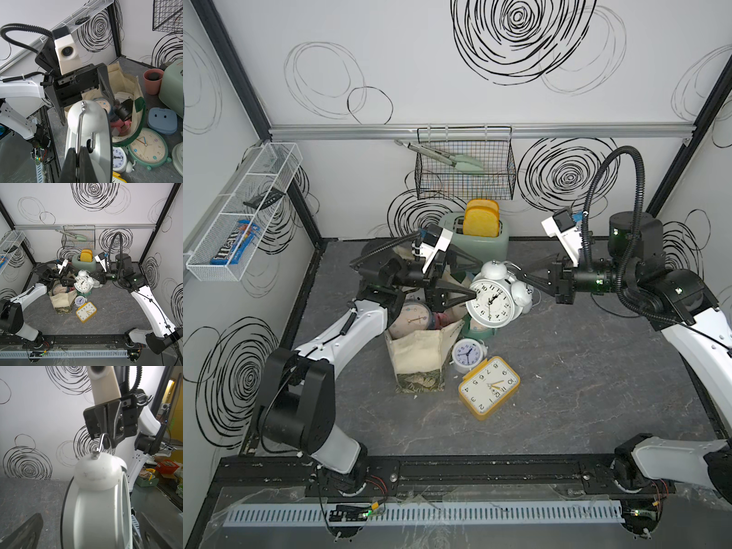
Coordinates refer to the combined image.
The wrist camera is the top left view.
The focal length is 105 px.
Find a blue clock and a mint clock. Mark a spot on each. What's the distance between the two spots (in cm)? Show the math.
Blue clock: at (162, 120), depth: about 40.6 cm
Mint clock: at (147, 145), depth: about 37.3 cm
Difference in the image plane: about 10.9 cm
Depth difference = 40.6 - 37.3 = 3.3 cm
Straight-line distance = sqrt(difference in the image plane^2 + depth difference^2) = sqrt(10.9^2 + 3.3^2) = 11.4 cm
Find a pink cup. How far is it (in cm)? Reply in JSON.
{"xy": [152, 83], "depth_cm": 45.7}
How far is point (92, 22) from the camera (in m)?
0.69
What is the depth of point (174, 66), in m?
0.38
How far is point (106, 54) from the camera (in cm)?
84.4
